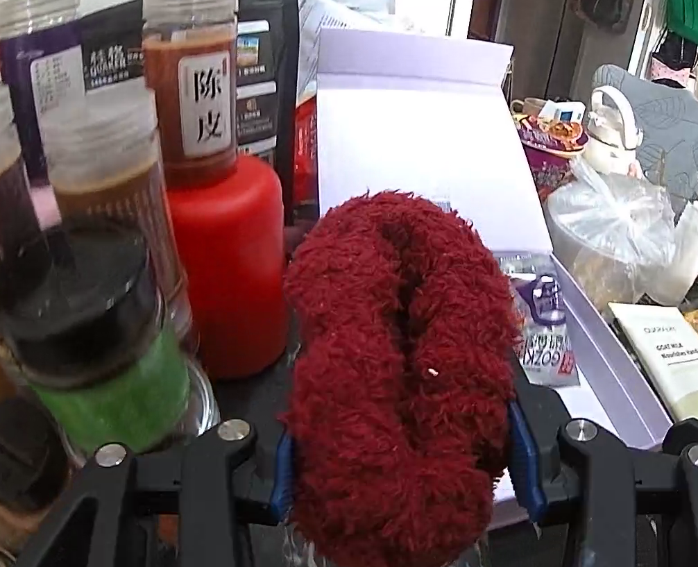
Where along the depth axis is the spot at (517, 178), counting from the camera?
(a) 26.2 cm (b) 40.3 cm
b
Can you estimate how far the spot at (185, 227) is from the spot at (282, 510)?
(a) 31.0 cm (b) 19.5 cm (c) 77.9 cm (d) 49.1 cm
b
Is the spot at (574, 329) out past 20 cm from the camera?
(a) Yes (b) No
a
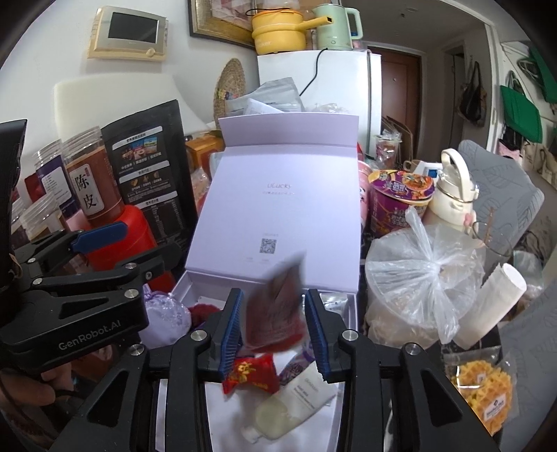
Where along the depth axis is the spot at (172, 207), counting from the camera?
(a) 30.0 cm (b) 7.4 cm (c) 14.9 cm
a
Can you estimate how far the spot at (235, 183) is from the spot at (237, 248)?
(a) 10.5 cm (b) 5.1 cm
a
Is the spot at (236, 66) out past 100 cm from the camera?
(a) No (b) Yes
a
